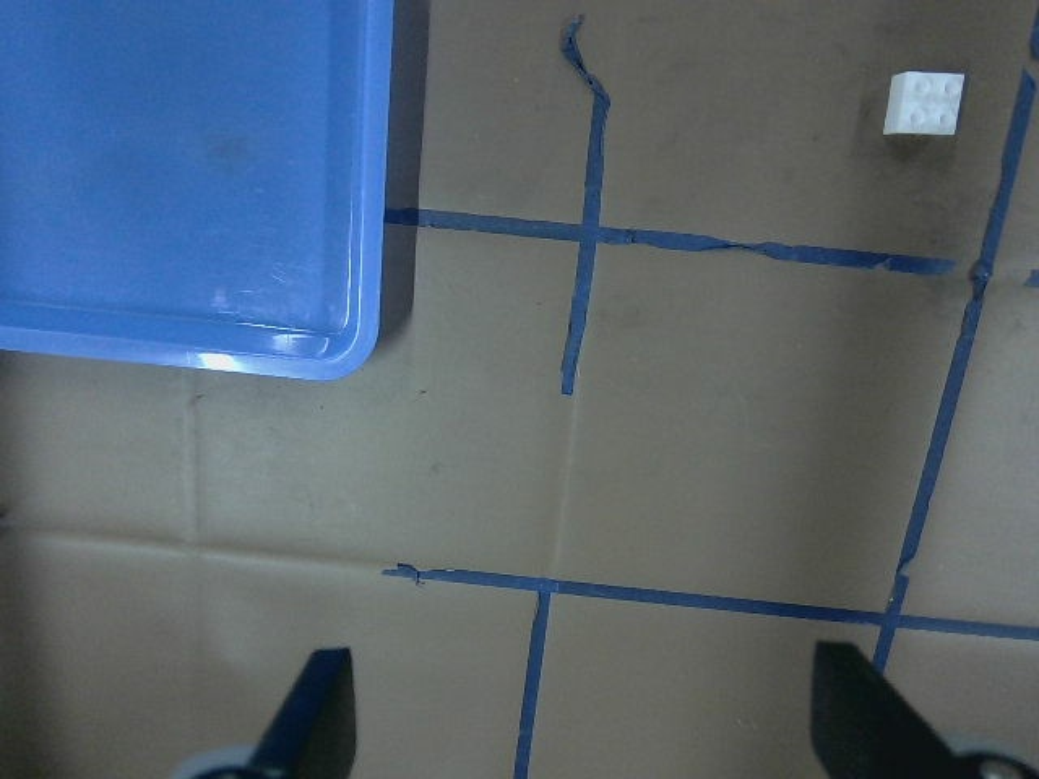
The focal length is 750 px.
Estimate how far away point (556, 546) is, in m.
0.509
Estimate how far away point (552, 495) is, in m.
0.499
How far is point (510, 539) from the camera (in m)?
0.508
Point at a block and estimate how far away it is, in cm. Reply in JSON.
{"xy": [926, 98], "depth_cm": 40.7}
